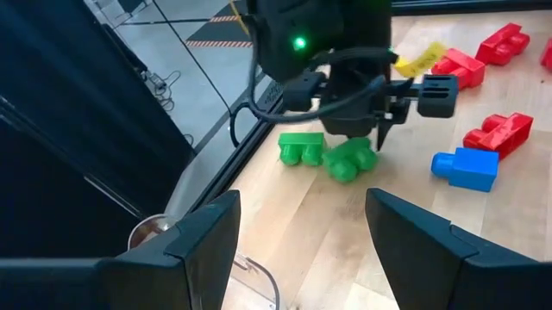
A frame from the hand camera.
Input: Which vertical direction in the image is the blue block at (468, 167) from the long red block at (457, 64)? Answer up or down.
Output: Down
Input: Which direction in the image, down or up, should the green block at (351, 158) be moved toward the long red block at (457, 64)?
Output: Up
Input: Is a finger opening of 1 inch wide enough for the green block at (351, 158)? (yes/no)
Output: No
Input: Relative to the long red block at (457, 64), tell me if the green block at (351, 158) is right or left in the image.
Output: Left
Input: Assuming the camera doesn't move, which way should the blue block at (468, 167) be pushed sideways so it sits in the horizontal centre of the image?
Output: Left
